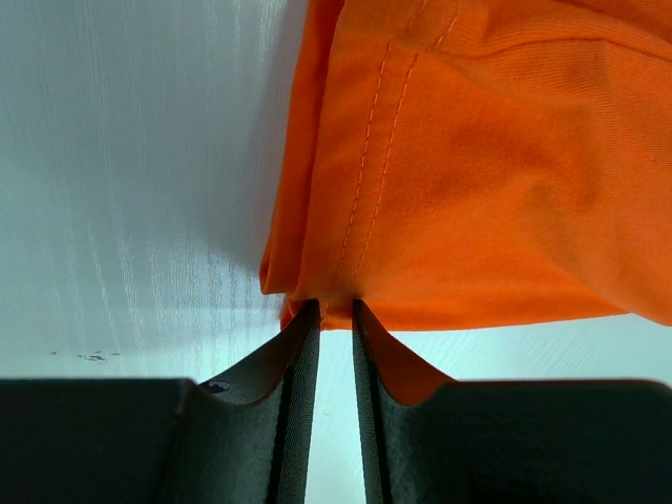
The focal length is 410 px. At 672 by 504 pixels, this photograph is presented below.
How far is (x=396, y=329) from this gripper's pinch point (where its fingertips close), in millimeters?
31

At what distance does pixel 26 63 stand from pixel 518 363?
22.7 cm

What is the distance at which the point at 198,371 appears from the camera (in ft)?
0.510

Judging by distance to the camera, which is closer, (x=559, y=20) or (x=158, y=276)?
(x=559, y=20)

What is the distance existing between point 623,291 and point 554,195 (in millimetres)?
75

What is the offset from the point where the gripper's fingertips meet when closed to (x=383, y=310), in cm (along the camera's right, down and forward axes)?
(1.9, 0.2, 0.6)

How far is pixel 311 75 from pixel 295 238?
0.153 ft

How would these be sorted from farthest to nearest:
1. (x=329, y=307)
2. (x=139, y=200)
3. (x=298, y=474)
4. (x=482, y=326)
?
(x=482, y=326)
(x=329, y=307)
(x=139, y=200)
(x=298, y=474)

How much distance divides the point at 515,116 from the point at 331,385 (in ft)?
0.429

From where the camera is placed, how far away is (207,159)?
0.103m

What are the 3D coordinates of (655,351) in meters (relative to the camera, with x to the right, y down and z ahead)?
(0.194, 0.057, 0.249)

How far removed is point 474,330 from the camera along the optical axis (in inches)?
7.27

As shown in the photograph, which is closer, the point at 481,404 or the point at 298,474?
the point at 481,404

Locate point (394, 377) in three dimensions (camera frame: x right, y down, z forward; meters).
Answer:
(0.011, 0.023, 0.079)

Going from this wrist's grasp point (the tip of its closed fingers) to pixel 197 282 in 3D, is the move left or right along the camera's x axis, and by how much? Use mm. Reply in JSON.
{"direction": "left", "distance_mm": 42}

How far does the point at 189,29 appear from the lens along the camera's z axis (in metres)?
0.085

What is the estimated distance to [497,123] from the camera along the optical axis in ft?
0.378

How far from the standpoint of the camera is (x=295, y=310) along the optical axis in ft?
0.464

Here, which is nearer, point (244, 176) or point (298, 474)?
point (298, 474)

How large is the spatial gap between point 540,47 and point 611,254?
9.5 centimetres

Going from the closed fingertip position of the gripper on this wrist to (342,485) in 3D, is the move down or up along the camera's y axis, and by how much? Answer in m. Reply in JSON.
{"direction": "down", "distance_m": 0.128}

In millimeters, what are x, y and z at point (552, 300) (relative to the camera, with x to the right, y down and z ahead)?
(92, 18, 176)

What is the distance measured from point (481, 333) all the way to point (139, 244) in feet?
0.482

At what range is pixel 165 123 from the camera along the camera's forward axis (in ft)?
0.312

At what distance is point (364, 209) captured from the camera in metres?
0.122

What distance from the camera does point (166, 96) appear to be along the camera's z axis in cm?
9.2

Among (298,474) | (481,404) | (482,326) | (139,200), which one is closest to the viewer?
(481,404)
